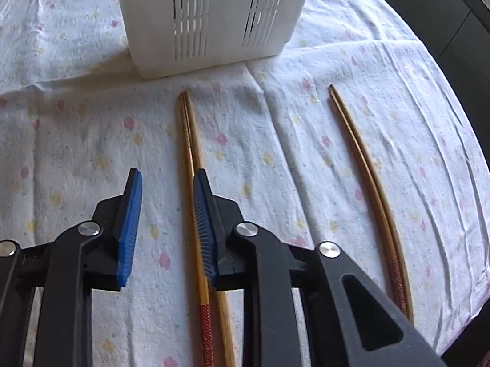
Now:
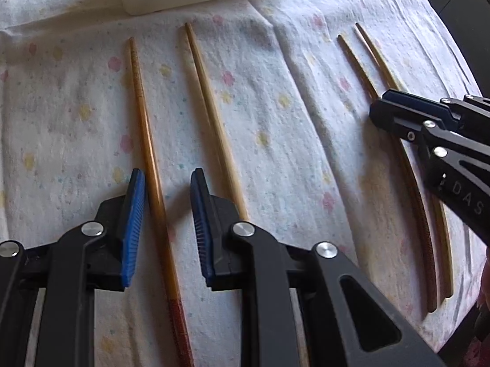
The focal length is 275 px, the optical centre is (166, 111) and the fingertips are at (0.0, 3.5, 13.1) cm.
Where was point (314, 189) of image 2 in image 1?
[287, 233]
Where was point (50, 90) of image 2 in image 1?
[75, 141]
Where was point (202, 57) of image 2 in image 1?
[201, 121]
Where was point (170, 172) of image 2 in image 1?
[168, 214]
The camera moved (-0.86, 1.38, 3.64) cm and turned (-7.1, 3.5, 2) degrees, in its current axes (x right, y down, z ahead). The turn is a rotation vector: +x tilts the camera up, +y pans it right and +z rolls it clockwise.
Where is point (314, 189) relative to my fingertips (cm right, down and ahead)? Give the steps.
Same point in image 1: (287, 233)
Lens distortion: large, but it mostly cancels out here
Without the rotation = (287, 233) rotated by (7.1, -3.5, -2) degrees = (266, 188)
Shift in x = 266 - 314 = -48 px
Pixels from centre = 266 - 166 = 100 px
Depth = (focal length * move right - pixels from centre * move ahead) / shift = (275 * (-0.86) - 100 * 3.64) / (-48) = (-236.5 - 364) / (-48) = -600.5 / (-48) = 12.5 cm
Right of the camera ≈ 7.8 cm
Down from the camera ≈ 4.1 cm
Offset = (right, down, depth) - fingertips = (7.8, 4.1, 12.5) - (0.0, 3.5, 13.1) = (7.8, 0.6, -0.6) cm
Between the fingers? no
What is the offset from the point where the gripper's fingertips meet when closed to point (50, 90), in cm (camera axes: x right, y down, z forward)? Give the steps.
Same point in image 1: (75, 141)
Lens distortion: too large to triangulate
Depth ≈ 15.3 cm
Right of the camera ≈ -6.9 cm
Down from the camera ≈ -1.2 cm
Offset = (right, down, depth) - fingertips = (-6.9, -1.2, 15.3) - (0.0, 3.5, 13.1) = (-6.9, -4.7, 2.2) cm
Between the fingers? no
